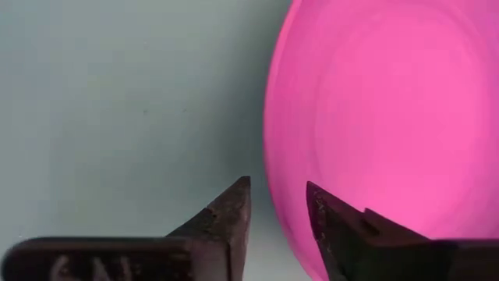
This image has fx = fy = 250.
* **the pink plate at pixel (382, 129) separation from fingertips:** 0.071 m
